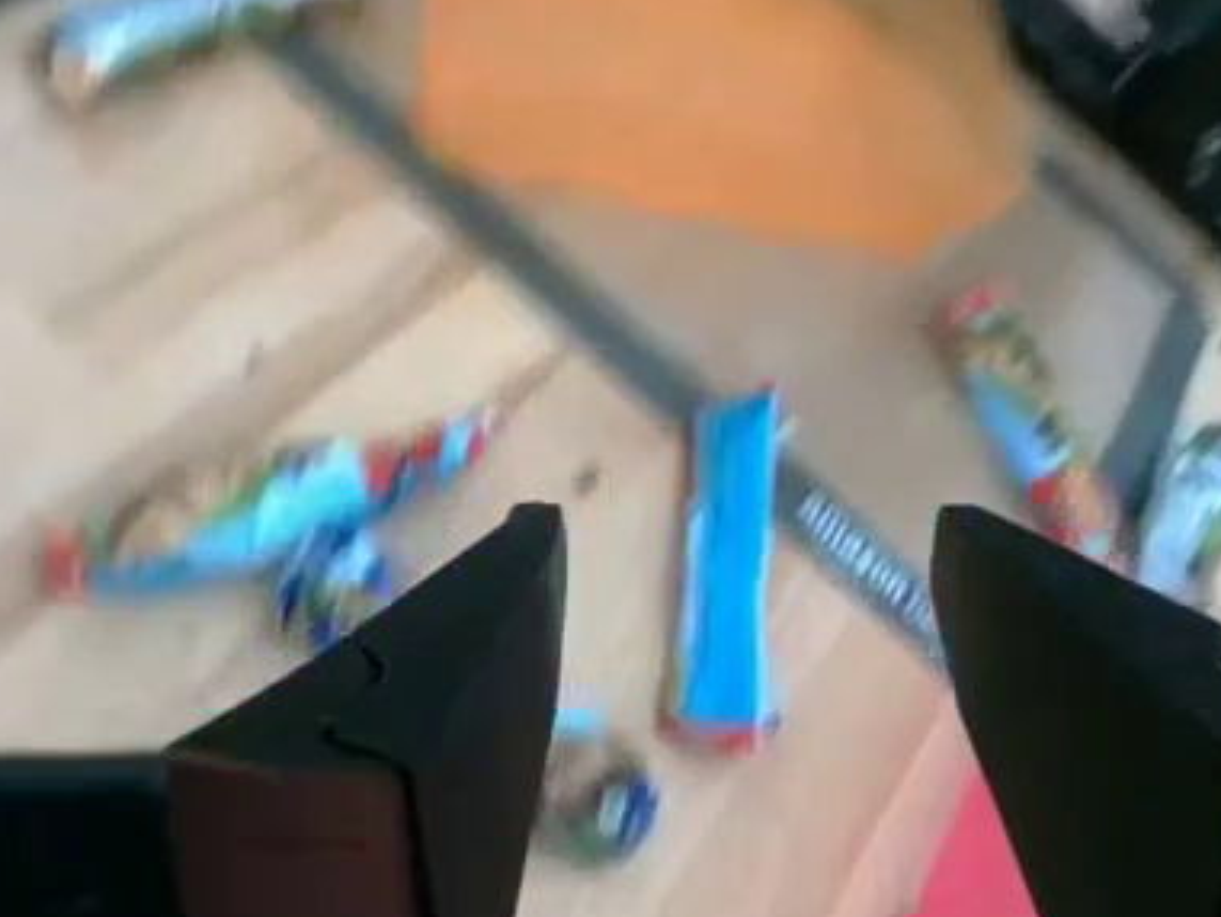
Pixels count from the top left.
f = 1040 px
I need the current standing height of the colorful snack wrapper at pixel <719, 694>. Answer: Approximately 1.1 inches
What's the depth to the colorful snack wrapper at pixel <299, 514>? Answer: Approximately 11.7 inches
